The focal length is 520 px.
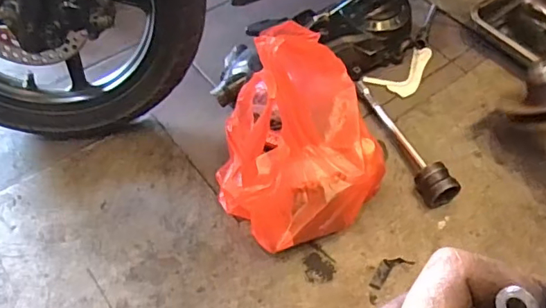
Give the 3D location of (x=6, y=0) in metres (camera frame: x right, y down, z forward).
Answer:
(-0.346, -0.199, 0.674)

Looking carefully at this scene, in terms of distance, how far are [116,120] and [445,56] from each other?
63.2cm

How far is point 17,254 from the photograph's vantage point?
0.76 m

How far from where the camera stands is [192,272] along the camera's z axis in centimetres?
75.2

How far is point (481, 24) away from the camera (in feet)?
3.30

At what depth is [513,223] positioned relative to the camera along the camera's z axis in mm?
794

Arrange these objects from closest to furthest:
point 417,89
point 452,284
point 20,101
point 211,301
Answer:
1. point 452,284
2. point 211,301
3. point 20,101
4. point 417,89

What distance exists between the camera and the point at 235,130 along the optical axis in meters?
0.80

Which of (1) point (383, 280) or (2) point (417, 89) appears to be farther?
(2) point (417, 89)

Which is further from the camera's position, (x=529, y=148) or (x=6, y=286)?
(x=529, y=148)

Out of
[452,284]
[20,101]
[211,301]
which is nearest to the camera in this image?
[452,284]

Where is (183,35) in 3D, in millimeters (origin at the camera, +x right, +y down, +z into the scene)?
(-129, -171, 753)

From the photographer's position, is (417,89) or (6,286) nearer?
(6,286)

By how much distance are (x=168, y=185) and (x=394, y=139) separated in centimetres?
38.9

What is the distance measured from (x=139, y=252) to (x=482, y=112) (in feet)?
2.07

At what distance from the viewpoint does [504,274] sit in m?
0.17

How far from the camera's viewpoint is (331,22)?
975mm

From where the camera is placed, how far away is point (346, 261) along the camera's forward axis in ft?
2.51

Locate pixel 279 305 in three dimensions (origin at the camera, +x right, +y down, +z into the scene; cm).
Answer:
(0.9, 21.3, 72.8)

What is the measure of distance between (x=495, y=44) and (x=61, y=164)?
0.83 meters

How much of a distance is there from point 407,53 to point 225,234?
20.09 inches

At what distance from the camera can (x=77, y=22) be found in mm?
691

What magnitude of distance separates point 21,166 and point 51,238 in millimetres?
153
